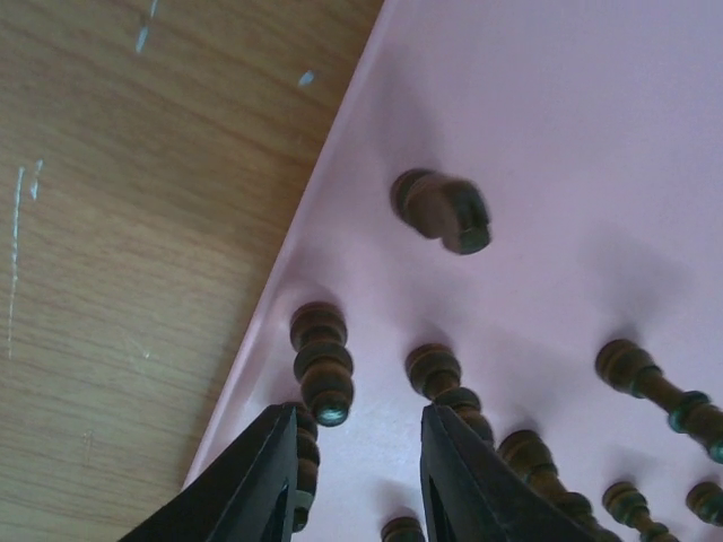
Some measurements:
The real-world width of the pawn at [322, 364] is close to 1.4 cm.
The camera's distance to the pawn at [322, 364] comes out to 10.6 cm.
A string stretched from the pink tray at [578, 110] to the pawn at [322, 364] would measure 10.1 cm.
